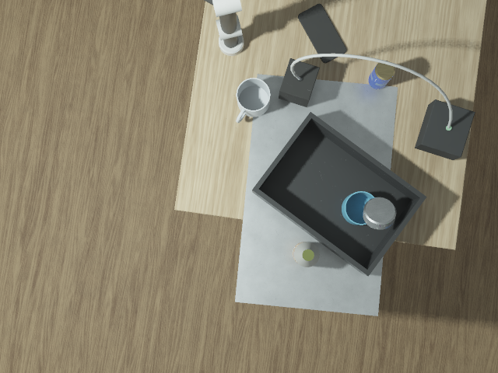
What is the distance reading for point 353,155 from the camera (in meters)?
2.10

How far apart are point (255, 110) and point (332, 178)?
0.29 m

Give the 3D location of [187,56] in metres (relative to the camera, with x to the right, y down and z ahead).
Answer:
(-0.236, -0.504, 2.929)

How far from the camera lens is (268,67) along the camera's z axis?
2145 mm

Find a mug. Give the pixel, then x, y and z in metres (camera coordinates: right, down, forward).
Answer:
(252,98), at (0.010, -0.249, 2.134)

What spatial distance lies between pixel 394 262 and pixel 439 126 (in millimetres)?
947

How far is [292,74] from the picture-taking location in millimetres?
2025

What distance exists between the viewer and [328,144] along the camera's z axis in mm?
2123

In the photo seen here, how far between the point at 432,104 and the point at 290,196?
0.46 metres

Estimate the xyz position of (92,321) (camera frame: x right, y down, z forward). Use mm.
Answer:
(-591, 511, 2869)

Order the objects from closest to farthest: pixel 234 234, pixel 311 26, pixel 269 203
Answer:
pixel 269 203, pixel 311 26, pixel 234 234

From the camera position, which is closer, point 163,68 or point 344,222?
point 344,222

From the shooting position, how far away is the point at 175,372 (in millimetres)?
2852

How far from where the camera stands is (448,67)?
2.14 meters

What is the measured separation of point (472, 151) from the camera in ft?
9.47

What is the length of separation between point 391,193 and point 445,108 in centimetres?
27.6

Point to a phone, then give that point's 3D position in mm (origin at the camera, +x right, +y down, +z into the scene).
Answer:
(321, 32), at (206, -436, 2141)

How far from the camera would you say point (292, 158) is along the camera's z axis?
6.964 ft

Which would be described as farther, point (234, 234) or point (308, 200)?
point (234, 234)
